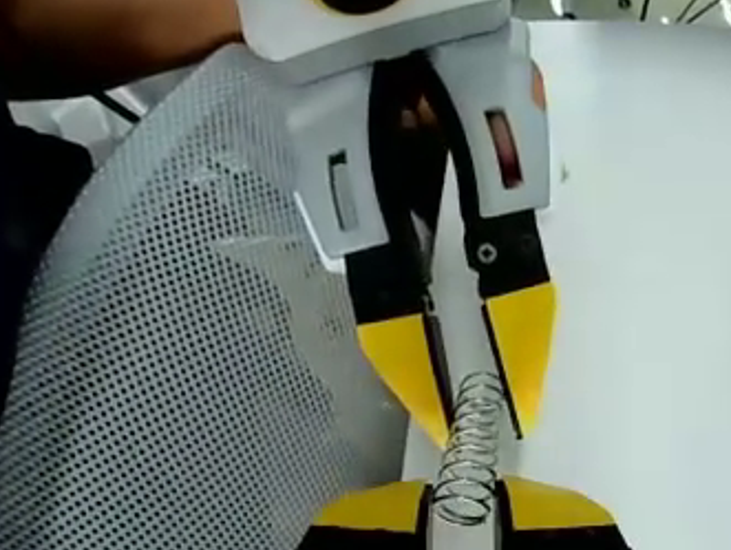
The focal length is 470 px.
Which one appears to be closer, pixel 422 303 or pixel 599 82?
pixel 422 303

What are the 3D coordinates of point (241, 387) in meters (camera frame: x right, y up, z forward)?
(-0.058, -0.051, 0.205)

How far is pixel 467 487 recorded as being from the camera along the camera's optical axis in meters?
0.111

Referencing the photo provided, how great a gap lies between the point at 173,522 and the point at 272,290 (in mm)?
119

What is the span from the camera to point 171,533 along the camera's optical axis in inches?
6.47

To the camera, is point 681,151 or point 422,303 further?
point 681,151

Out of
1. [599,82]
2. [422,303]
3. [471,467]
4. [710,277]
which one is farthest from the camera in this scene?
[599,82]

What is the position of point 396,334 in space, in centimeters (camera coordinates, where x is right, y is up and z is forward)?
(0.9, -1.8, 13.8)

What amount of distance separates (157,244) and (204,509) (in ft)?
0.374

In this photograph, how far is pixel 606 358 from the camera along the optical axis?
0.220 meters

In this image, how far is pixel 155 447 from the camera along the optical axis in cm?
16.9

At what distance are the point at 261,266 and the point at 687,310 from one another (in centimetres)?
23.0

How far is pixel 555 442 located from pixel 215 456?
16.1 centimetres

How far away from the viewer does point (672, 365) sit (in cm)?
20.4

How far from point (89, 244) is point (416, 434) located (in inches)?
7.13

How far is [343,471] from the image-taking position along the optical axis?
24.0 centimetres

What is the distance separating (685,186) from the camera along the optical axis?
259 mm

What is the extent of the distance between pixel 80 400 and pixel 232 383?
72mm

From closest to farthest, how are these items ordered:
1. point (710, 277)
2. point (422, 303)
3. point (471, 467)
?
1. point (471, 467)
2. point (422, 303)
3. point (710, 277)

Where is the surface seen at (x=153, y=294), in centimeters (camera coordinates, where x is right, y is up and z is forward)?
(-8.8, -0.8, 18.0)

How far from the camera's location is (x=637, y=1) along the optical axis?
1.577 metres

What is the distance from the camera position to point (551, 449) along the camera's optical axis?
0.205m

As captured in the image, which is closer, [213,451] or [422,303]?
[422,303]
